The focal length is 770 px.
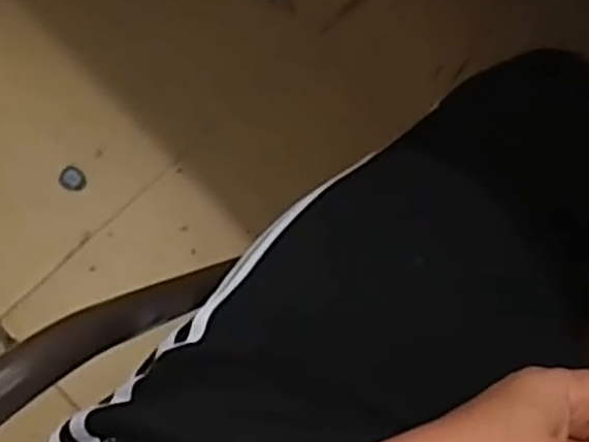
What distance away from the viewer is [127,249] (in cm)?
95.6

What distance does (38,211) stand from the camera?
3.181 feet

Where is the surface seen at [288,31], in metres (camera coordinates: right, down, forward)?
(-0.003, -0.232, 0.987)

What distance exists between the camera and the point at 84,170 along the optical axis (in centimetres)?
97.6

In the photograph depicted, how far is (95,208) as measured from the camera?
0.97 metres

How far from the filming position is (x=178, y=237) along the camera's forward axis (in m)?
0.96

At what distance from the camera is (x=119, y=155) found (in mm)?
982

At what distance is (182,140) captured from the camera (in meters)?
0.98

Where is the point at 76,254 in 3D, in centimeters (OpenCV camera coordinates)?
(-25.3, 4.2, 95.6)

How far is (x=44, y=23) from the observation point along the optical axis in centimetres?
100.4

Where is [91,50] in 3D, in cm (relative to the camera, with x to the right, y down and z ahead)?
(-24.2, -20.5, 100.3)

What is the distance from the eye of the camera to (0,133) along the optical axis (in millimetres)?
991

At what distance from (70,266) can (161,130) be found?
19.6cm

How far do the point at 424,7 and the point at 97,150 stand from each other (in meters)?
0.44

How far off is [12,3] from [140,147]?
8.94 inches

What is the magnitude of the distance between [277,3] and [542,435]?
0.81 metres

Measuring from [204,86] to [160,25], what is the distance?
9.3 centimetres

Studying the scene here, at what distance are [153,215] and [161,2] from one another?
0.868ft
